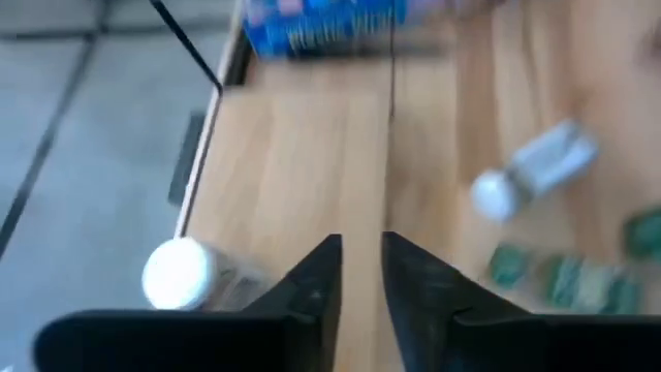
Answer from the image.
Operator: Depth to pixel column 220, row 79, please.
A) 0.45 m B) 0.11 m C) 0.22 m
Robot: A
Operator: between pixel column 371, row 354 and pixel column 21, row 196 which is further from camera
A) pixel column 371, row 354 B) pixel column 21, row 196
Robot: B
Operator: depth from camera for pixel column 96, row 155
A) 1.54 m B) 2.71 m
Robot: A
